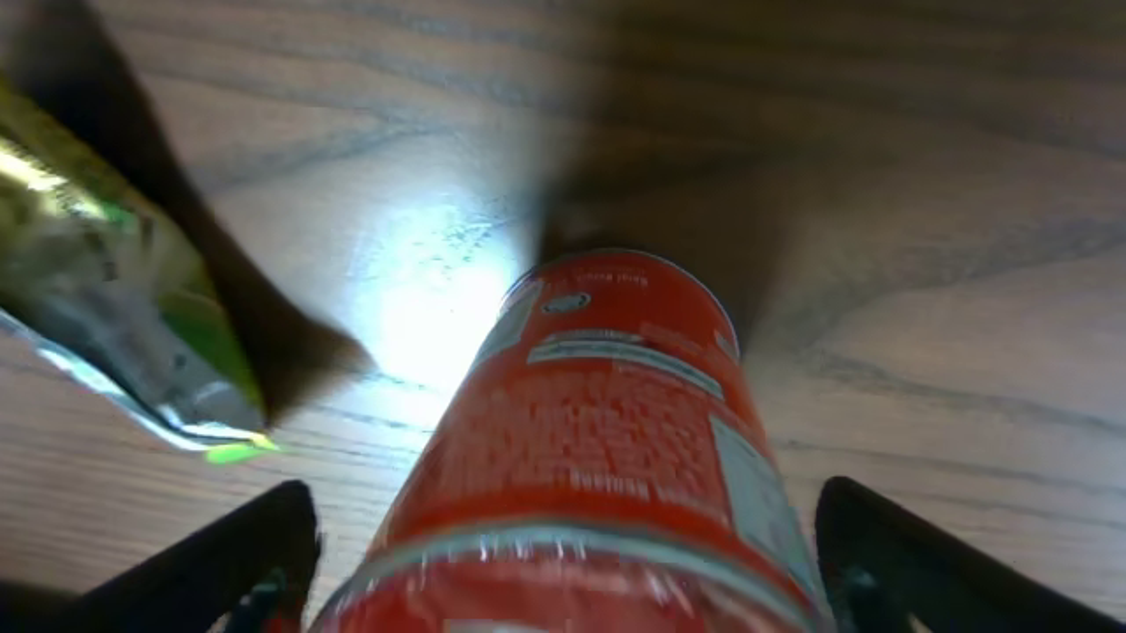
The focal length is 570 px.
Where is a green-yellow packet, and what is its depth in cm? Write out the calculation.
Location: (106, 299)
Edge pixels: (49, 360), (172, 220)
Apparent size = √((172 − 49)² + (360 − 220)²) = 186 px
Actual size ≈ 4.3 cm
Depth = focal length × actual size / apparent size = 570 × 4.3 / 186 = 13.2 cm
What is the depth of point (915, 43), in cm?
12.0
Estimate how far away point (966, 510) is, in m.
0.161
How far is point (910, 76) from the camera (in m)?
0.122
